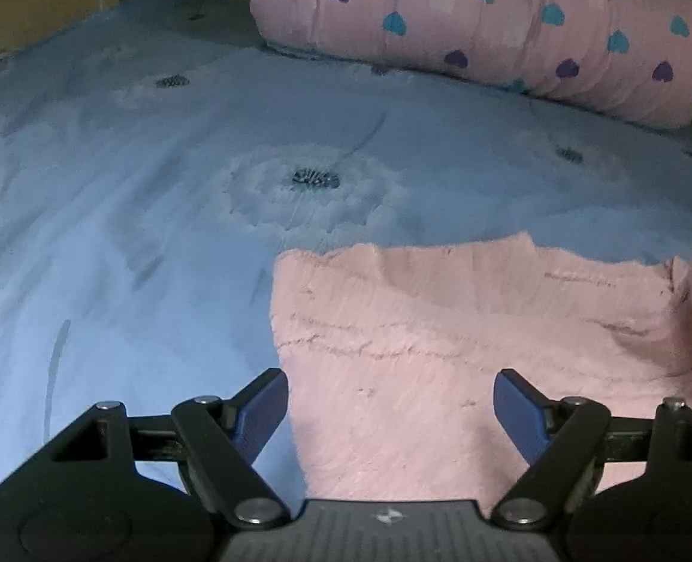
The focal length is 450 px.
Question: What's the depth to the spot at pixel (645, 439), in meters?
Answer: Somewhere near 0.084 m.

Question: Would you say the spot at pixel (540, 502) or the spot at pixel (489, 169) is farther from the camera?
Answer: The spot at pixel (489, 169) is further.

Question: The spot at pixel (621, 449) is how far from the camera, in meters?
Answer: 0.087 m, roughly.

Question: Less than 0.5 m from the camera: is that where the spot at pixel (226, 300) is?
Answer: Yes.

